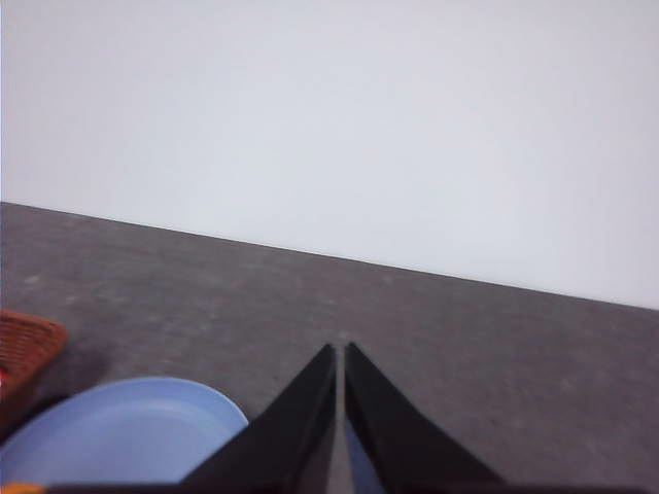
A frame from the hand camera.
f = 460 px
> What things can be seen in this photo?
Blue plate, reddish-brown basket, orange object, dark gripper fingers, dark grey surface, pale wall
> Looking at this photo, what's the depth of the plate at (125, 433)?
About 412 millimetres
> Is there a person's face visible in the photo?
No
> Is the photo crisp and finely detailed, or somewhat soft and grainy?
Somewhat soft and grainy
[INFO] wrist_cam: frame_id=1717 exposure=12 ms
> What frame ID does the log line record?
The log line records frame ID 1717.
